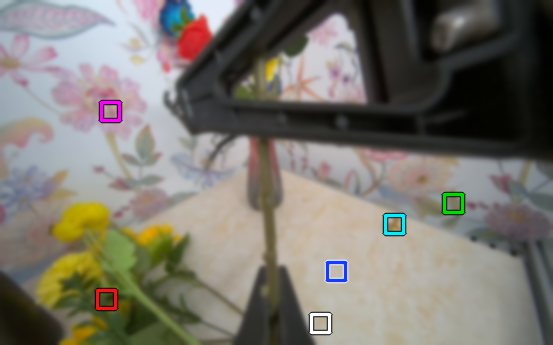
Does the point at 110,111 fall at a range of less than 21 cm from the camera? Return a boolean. false
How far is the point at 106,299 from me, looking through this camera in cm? 27.4 cm
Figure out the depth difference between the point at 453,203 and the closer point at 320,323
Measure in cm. 18.9 cm
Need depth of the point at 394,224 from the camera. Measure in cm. 43.7 cm
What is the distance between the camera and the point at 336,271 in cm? 36.4 cm
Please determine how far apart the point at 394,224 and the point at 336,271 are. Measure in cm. 18.1 cm
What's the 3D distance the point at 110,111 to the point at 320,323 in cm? 56.3 cm
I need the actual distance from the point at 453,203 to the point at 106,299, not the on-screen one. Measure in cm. 72.1 cm
